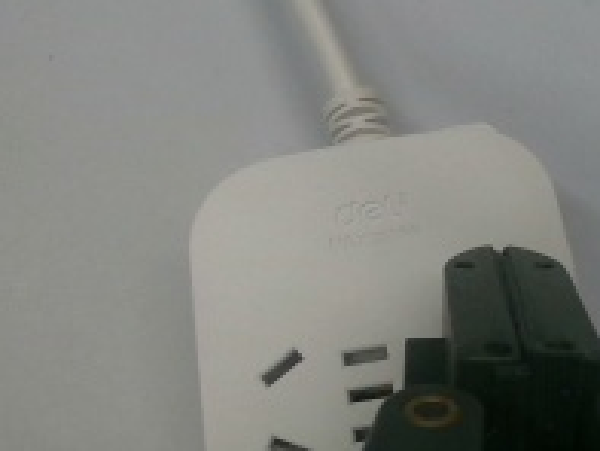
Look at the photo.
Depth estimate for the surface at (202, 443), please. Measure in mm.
Looks like 142 millimetres.

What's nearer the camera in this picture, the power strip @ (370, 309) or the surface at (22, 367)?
Looks like the power strip @ (370, 309).

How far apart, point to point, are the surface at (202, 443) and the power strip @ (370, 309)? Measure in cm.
Estimated: 5.4 centimetres.

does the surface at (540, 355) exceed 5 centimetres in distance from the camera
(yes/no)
yes

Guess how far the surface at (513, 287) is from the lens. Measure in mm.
Roughly 83 millimetres from the viewpoint.

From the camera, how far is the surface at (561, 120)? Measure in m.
I'd say 0.151 metres.

